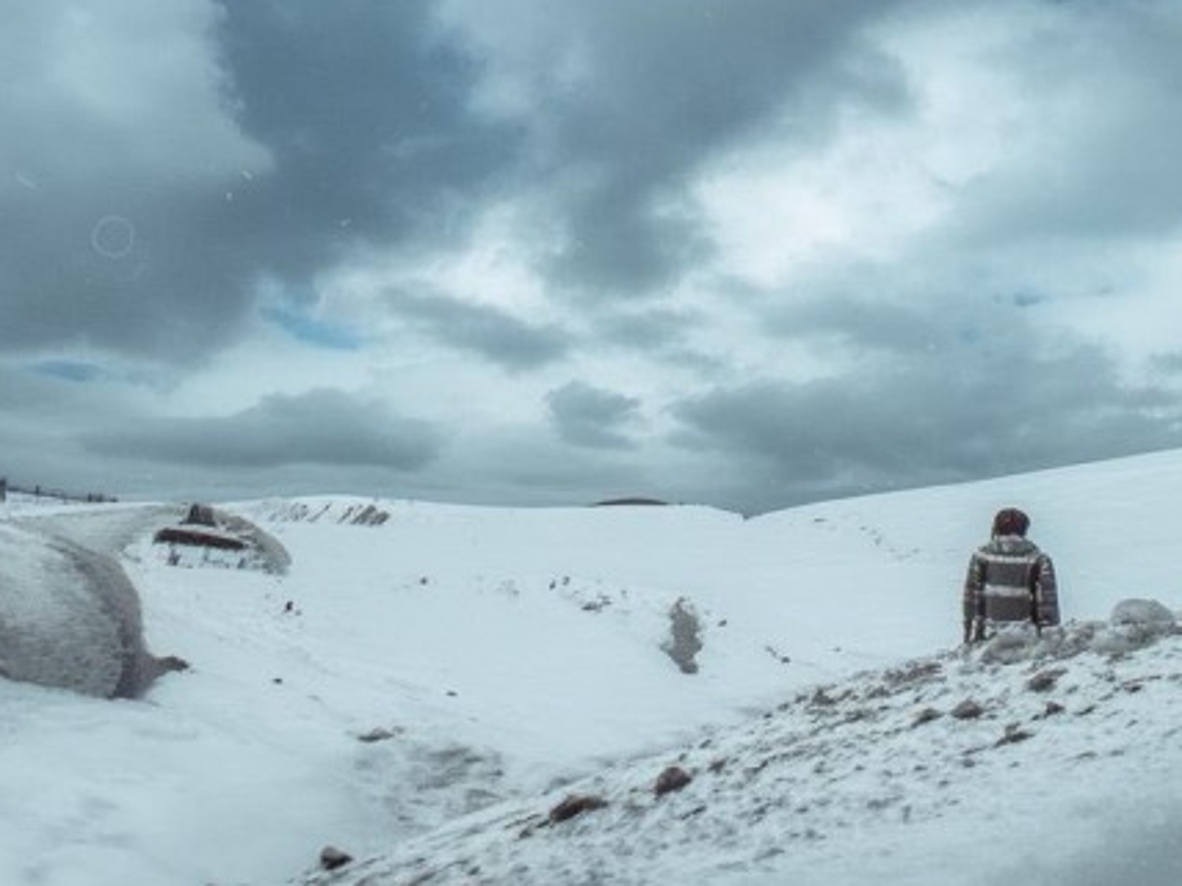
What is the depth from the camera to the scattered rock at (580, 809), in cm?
451.6
